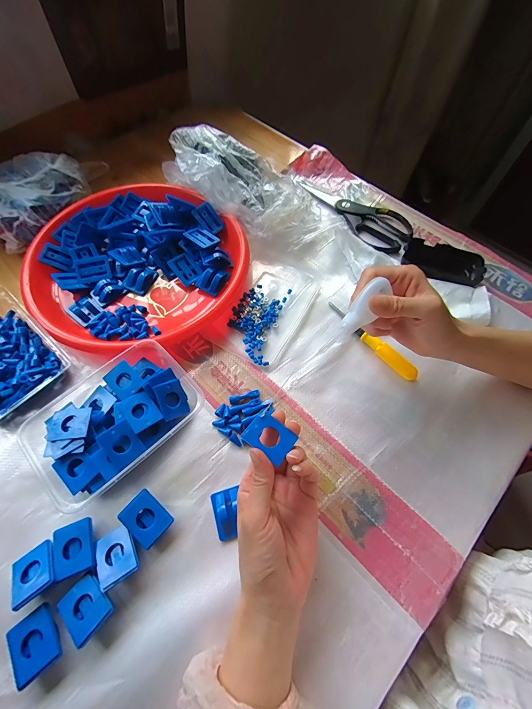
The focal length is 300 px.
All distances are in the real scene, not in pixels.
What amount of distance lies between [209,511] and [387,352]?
0.908 ft

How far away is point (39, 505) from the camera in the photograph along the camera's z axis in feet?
1.028

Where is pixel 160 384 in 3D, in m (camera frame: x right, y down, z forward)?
(-0.117, 0.033, 0.335)

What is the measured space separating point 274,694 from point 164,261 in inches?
18.13

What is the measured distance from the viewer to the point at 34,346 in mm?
375

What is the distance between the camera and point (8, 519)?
11.95 inches

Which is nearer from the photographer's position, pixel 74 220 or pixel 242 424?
pixel 242 424

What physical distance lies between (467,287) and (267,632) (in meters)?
0.464

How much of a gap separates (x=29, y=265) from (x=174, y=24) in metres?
0.542

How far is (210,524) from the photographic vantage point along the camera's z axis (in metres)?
0.304

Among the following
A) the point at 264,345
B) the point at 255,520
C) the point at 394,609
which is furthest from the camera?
the point at 264,345

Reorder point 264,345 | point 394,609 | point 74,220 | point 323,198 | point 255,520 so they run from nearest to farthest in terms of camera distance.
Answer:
point 255,520
point 394,609
point 264,345
point 74,220
point 323,198

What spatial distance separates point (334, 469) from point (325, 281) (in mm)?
259

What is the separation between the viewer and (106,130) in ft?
1.973

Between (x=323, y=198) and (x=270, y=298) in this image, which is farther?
(x=323, y=198)

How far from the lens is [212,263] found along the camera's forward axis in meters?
0.430

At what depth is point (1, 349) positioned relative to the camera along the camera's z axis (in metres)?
0.365

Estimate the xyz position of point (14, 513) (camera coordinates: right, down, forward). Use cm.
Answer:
(-25.4, 16.1, 30.6)

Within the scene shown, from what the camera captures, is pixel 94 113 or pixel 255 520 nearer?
pixel 255 520

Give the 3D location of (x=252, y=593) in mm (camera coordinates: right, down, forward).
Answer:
(-10, 184, 232)

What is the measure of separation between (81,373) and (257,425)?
26.0 cm

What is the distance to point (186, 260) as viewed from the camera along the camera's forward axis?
0.437 metres

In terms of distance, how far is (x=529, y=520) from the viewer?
3.902 ft
